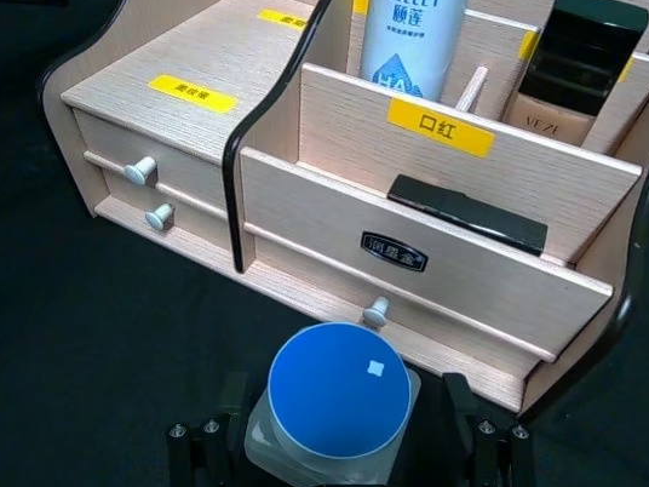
Prompt: How far into the scene is the spot at pixel <421, 464>, counting from the camera? Give it in centimeters.
Response: Approximately 21.8 centimeters

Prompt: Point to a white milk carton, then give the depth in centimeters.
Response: This image doesn't seem to have a white milk carton in it.

Prompt: Guess how far the spot at pixel <159, 116> is from the lens. Give it in centimeters.
Response: Approximately 23.5 centimeters

Prompt: How far is the yellow label at <440, 127> from me, looking through this camera? Give it in centimeters.
Response: Approximately 21.9 centimeters

